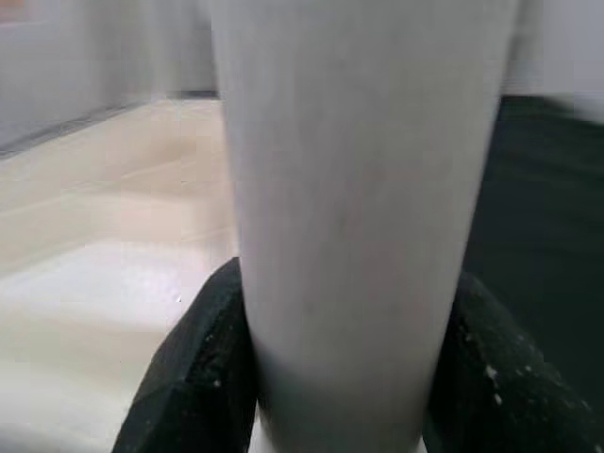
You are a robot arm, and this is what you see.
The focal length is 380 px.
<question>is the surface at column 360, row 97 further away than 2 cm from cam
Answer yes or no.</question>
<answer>yes</answer>
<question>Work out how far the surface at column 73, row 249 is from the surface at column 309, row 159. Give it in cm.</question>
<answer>The distance is about 28.3 cm.</answer>
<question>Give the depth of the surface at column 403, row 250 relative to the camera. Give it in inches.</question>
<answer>The surface at column 403, row 250 sits about 2.1 in away.</answer>
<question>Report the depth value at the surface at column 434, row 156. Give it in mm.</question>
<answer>Somewhere near 51 mm.</answer>
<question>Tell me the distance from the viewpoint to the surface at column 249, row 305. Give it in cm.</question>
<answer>Somewhere near 6.4 cm.</answer>
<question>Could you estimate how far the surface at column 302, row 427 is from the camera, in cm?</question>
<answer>Close to 6.7 cm.</answer>
